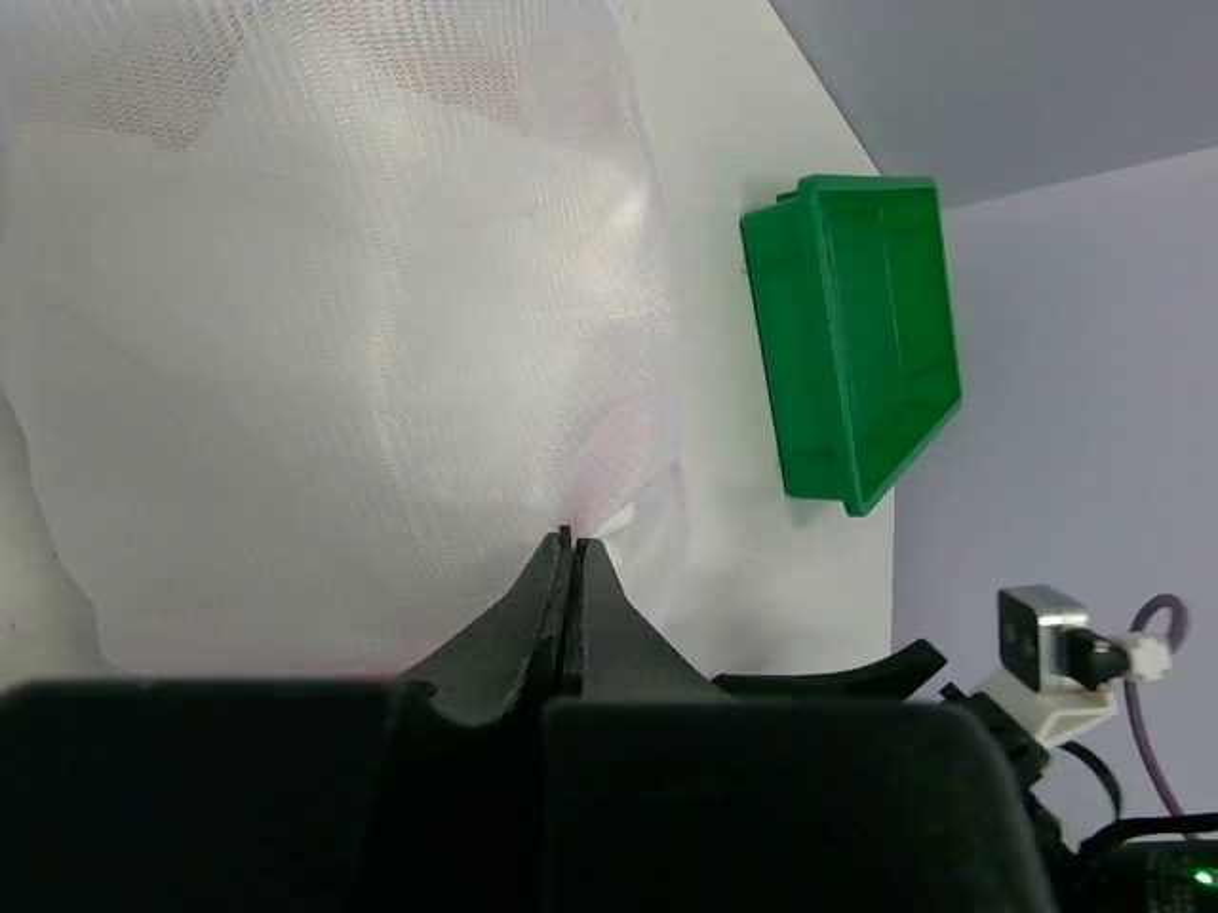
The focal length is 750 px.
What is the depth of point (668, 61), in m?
0.473
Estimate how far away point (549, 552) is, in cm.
13.0
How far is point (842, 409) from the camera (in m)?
0.527
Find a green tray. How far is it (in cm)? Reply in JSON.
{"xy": [847, 271], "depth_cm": 72.1}
